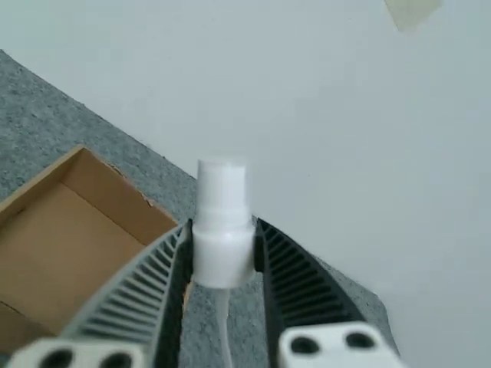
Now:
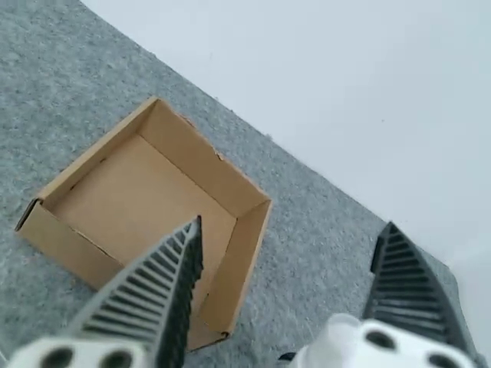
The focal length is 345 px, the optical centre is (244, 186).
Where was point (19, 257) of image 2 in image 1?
out of view
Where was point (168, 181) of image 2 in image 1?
[95, 230]
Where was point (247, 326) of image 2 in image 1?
out of view
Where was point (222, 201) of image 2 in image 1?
hidden
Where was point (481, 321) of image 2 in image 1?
[410, 346]
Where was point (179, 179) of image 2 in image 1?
[108, 227]
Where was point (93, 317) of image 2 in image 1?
on the gripper
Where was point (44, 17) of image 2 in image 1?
out of view
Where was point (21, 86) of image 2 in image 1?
out of view
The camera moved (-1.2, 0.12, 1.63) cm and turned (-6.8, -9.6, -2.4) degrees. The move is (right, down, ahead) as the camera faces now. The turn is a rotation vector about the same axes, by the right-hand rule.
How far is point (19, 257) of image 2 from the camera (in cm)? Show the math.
Same point in image 1: out of view, so can't triangulate
Estimated depth ~ 23.9 cm
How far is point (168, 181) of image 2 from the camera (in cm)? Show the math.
Same point in image 1: (95, 230)
Lens distortion: small
Without the rotation = (95, 230) rotated by (6.8, 9.6, 2.4) degrees = (160, 183)
Disparity in x = 160 - 168 = -8 px, too small to triangulate
Estimated depth ~ 36.2 cm
